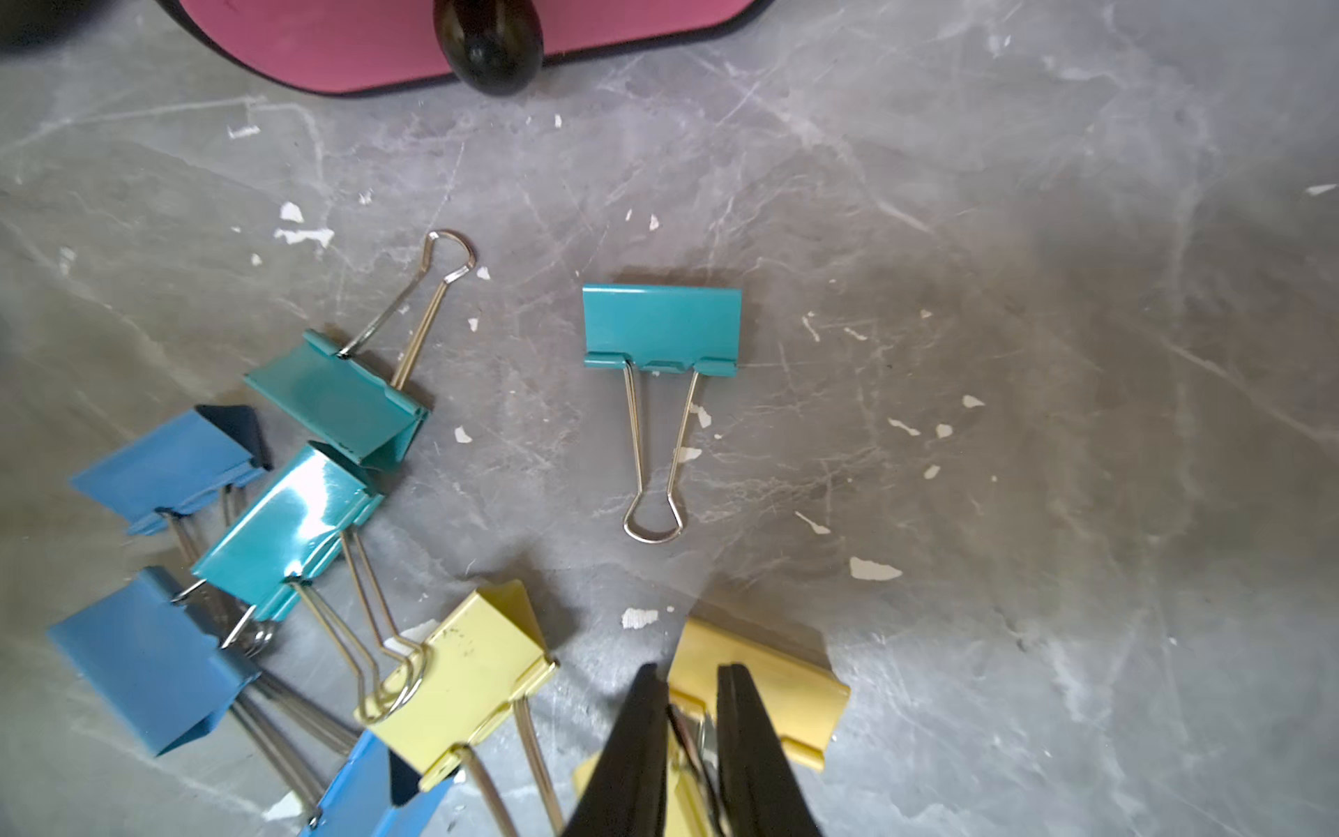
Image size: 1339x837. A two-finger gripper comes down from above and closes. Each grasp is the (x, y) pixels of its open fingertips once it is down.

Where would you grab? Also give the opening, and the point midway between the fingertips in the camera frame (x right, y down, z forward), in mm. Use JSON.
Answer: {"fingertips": [[663, 440], [673, 254]], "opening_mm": 60, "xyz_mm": [-5, -24, 161]}

